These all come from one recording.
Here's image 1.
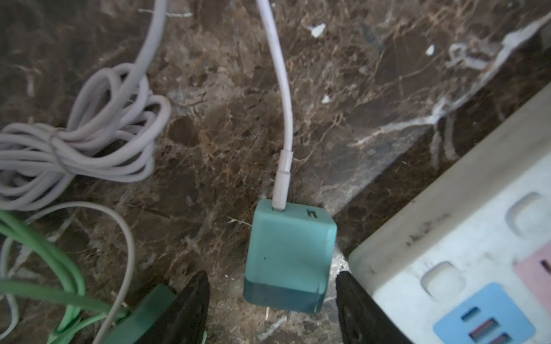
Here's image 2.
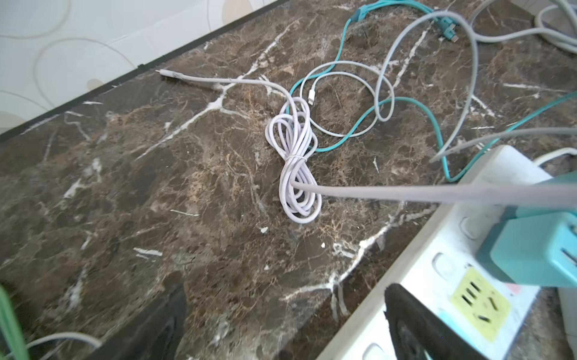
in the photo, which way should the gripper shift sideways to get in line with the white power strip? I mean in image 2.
right
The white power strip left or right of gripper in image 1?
right
